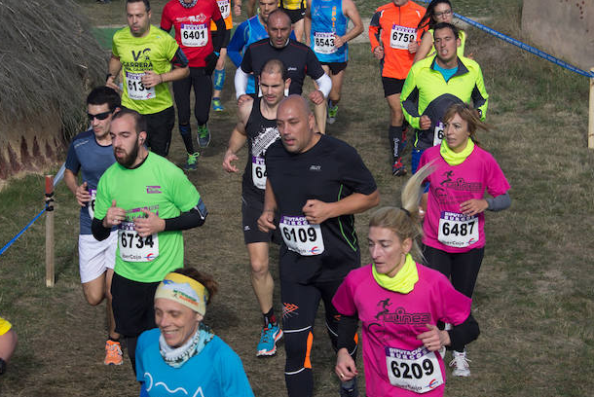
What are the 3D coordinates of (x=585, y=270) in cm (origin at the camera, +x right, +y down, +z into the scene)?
(269, 67, 960)

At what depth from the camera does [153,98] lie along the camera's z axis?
10153 mm

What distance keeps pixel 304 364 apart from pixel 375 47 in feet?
21.2

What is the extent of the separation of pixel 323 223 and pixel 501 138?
787 centimetres

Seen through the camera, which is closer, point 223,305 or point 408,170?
point 223,305

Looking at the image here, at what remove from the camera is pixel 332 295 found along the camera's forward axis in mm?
6548

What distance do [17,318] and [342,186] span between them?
11.7 ft

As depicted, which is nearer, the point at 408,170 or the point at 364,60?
the point at 408,170

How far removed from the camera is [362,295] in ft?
17.3

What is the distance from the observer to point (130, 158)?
6158mm

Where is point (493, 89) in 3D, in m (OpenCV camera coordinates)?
(3.06, -1.71, 15.90)

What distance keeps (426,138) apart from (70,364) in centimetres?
374

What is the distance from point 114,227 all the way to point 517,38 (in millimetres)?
11913

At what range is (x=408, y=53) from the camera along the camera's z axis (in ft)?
38.6

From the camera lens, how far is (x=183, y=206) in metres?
6.36

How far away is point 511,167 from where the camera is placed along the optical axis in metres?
12.6

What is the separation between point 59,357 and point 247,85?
141 inches

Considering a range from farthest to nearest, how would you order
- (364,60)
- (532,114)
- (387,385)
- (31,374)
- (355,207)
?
(364,60)
(532,114)
(31,374)
(355,207)
(387,385)

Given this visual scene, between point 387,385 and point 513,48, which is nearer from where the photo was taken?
point 387,385

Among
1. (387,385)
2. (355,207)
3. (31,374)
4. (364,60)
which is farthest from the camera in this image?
(364,60)

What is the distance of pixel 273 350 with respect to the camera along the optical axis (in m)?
7.85

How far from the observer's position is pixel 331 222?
6.43m

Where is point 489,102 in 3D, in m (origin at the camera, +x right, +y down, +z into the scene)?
(2.85, -1.42, 15.13)
